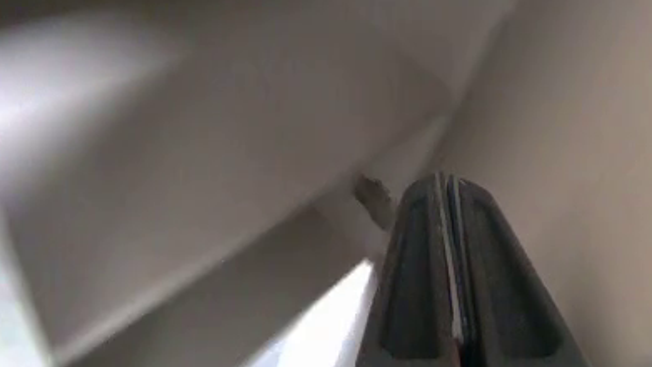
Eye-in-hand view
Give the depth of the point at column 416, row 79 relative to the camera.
50cm
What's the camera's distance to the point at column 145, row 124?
40cm
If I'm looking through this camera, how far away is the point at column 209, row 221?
36cm
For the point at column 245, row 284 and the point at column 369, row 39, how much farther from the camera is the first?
13cm
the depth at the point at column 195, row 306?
63cm
